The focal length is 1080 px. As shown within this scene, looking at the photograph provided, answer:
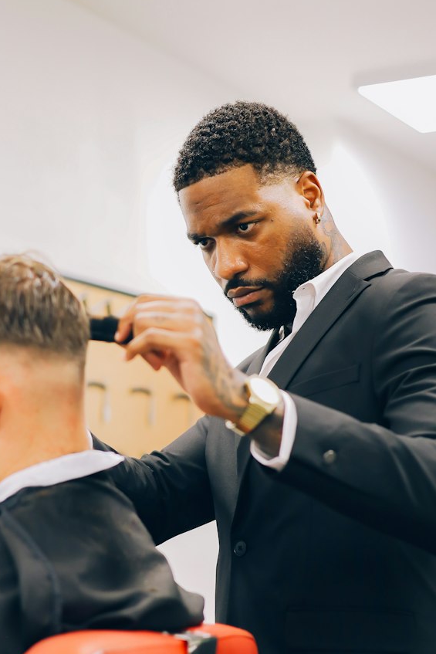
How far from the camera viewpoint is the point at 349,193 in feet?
18.1

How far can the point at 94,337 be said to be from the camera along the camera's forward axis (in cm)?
143

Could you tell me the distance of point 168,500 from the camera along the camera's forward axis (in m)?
1.86

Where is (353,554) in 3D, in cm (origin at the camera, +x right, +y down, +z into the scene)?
(18, 31, 146)

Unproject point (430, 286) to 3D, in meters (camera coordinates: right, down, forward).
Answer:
(0.30, -0.06, 1.56)

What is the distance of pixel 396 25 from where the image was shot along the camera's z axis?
4.36 meters

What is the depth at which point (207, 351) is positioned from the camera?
1261 mm

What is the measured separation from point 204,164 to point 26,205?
2.08 m

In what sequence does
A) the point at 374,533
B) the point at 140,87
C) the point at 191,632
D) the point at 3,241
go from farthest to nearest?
the point at 140,87
the point at 3,241
the point at 374,533
the point at 191,632

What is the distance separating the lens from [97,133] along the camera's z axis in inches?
164

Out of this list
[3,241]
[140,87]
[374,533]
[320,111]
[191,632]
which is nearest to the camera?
[191,632]

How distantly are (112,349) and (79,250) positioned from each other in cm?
38

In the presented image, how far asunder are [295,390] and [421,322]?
0.22 meters

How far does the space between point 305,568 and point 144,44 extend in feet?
11.1

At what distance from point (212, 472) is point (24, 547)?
1.79 ft

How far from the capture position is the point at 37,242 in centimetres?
380

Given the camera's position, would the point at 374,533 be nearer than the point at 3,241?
Yes

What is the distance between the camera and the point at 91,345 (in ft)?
13.1

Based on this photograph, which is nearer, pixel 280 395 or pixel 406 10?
pixel 280 395

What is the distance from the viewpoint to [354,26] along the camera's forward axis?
436 centimetres

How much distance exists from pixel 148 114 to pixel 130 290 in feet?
2.47

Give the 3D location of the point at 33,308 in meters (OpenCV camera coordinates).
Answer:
(-0.23, -0.02, 1.35)

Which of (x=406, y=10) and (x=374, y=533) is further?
(x=406, y=10)
